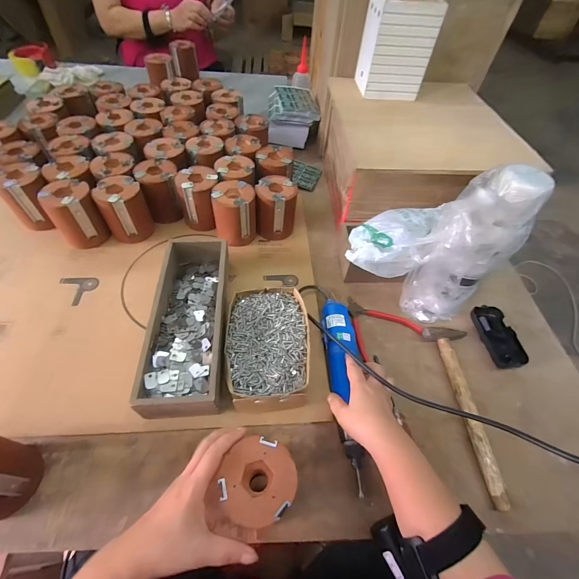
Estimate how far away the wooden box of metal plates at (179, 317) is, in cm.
47.6
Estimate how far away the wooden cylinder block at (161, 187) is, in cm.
62.4
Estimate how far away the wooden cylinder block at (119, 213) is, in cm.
58.8
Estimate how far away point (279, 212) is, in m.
0.58
